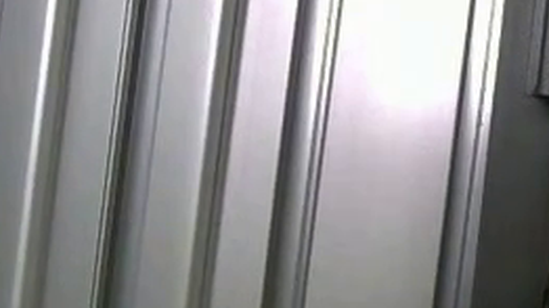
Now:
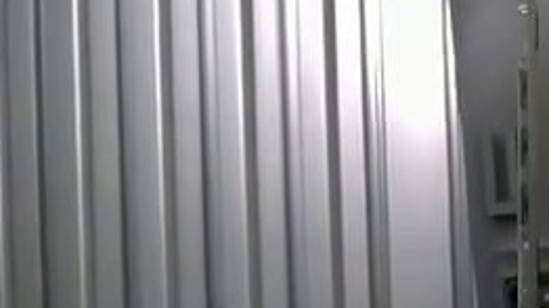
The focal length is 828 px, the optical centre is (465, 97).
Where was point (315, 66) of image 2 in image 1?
[184, 232]
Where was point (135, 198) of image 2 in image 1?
out of view
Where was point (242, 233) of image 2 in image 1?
out of view
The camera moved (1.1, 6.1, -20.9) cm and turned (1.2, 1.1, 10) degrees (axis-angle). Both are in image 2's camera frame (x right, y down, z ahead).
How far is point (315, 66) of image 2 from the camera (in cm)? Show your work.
In image 1: (184, 232)
Lens distortion: small
Corrected for the turn = (184, 232) rotated by (-1.2, -1.1, -10) degrees = (195, 299)
Disparity in y = 299 - 66 = 233 px
Pixels from centre = 299 - 97 = 202 px
Depth = (focal length * move down - pixels from centre * move ahead) / disparity = (828 * 6.1 - 202 * (-20.9)) / 233 = (5050.8 - (-4221.8)) / 233 = 9272.6 / 233 = 39.8 cm
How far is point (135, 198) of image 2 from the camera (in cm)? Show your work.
In image 1: out of view, so can't triangulate
Depth ≈ 39.4 cm
